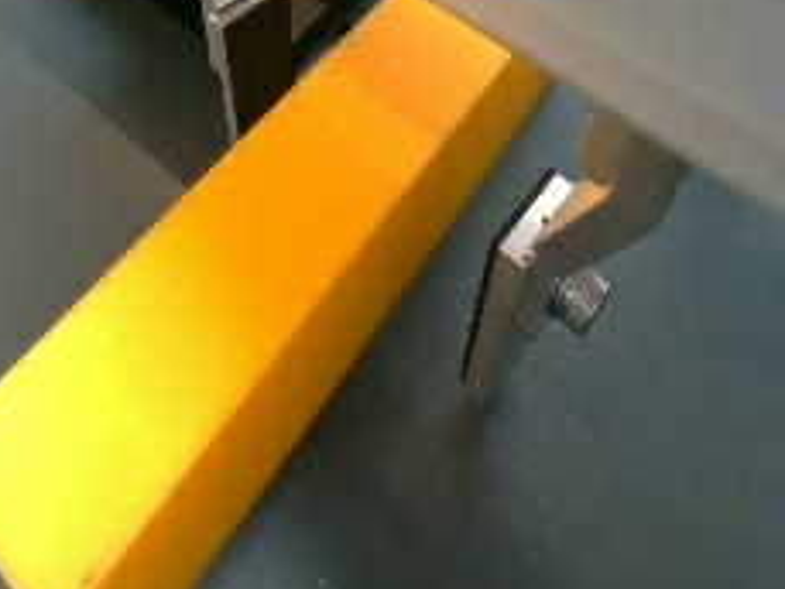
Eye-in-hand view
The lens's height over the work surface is 12 cm.
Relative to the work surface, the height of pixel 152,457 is 4 cm.
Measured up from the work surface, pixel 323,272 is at 4 cm.
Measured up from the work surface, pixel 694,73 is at 9 cm.
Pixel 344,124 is 4 cm above the work surface.
